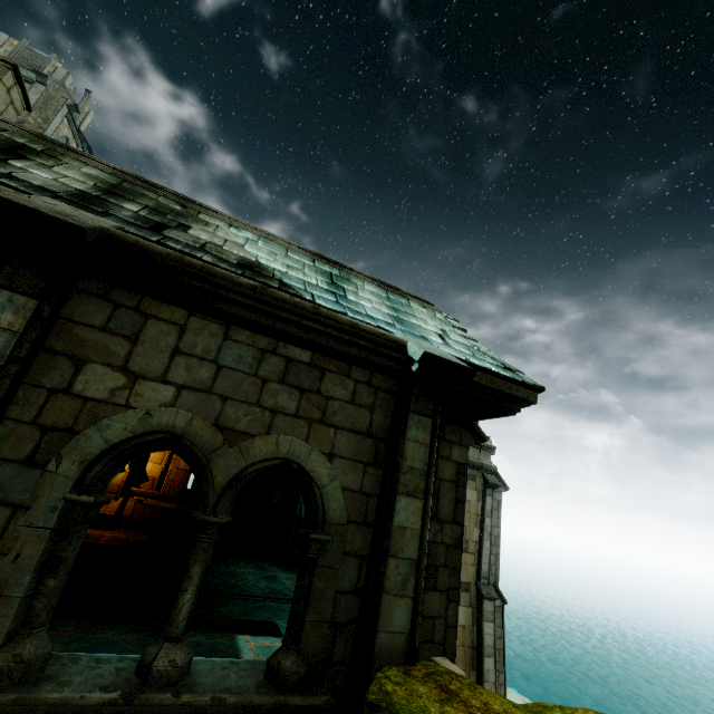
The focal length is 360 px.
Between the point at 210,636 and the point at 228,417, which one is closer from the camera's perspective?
the point at 228,417

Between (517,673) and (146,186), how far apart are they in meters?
85.7

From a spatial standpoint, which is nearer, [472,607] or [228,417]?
[228,417]

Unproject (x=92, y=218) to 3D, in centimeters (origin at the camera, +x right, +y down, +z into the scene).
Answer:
(-248, -130, 334)

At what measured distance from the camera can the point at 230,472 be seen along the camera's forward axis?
10.8ft

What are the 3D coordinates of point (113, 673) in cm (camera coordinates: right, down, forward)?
(-189, 245, 277)

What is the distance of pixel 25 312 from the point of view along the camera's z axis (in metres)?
2.88

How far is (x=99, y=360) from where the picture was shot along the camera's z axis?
312 centimetres

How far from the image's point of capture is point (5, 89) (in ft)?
16.2

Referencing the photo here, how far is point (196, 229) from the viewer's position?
462 centimetres

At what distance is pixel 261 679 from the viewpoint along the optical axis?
3.09 m

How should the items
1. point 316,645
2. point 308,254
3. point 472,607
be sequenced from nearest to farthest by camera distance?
point 316,645 → point 308,254 → point 472,607

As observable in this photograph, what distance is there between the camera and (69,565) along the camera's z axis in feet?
9.17

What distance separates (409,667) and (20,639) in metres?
3.09

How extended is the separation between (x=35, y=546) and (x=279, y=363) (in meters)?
2.35

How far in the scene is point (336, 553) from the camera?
349 cm

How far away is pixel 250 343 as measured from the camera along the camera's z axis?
146 inches

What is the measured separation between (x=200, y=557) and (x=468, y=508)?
16.2m

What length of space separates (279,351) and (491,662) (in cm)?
1781

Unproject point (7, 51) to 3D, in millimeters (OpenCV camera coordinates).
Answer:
(-25717, -22436, 26250)

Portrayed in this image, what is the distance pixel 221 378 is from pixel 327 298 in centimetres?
178

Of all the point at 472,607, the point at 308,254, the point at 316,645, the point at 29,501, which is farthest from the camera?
the point at 472,607

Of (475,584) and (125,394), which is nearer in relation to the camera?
(125,394)
